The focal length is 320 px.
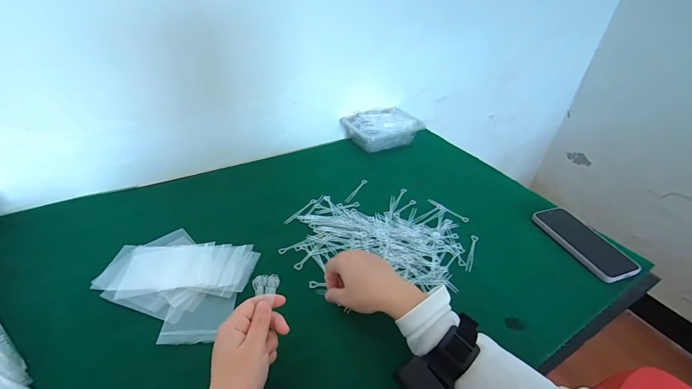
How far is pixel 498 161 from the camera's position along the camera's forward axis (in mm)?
1439

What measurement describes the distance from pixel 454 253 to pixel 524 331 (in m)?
0.14

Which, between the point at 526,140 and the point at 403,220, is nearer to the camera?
the point at 403,220

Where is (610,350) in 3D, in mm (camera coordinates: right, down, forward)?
(904, 532, 1105)

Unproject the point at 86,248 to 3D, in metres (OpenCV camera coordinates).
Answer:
(-0.585, 0.123, 0.731)

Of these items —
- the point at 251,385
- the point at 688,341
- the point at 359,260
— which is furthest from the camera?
the point at 688,341

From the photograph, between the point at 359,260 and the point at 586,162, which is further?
the point at 586,162

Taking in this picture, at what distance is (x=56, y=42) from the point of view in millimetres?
677

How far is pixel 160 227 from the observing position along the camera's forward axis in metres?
0.84

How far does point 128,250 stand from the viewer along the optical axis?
49.6 cm

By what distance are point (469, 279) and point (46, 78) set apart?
90.4 centimetres

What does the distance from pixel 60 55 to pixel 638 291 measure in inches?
45.39

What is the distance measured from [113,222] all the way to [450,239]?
771mm

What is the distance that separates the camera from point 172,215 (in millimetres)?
861

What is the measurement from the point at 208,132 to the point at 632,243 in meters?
1.57

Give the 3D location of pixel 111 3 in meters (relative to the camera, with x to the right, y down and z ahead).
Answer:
(-0.502, -0.409, 0.693)

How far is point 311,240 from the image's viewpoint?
53.3 cm

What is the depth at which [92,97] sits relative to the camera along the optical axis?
27.75 inches

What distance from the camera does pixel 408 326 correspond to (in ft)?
1.17

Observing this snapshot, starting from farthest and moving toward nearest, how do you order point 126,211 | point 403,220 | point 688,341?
point 688,341, point 126,211, point 403,220

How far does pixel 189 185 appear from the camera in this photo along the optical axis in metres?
0.87

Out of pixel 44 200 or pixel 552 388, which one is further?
pixel 44 200

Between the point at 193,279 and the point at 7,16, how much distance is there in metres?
0.68
